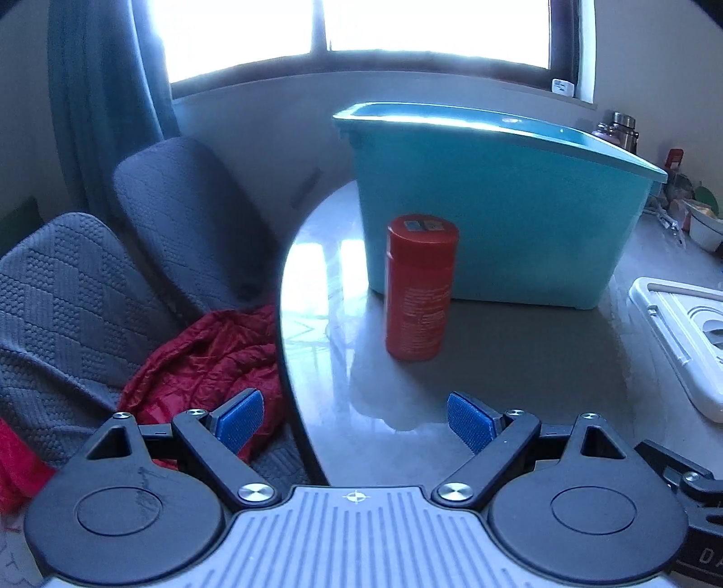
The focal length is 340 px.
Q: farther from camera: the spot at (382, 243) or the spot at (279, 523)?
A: spot at (382, 243)
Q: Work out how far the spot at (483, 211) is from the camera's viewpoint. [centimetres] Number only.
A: 25.3
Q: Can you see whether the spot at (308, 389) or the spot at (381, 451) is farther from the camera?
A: spot at (308, 389)
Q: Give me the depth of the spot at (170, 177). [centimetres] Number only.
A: 63.4
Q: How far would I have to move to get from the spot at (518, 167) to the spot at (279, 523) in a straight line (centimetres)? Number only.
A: 26.0
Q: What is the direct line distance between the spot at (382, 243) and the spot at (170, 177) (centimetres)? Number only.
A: 61.3
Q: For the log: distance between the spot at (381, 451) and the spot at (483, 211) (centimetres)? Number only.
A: 19.7
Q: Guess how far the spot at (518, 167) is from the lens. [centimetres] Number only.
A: 21.9
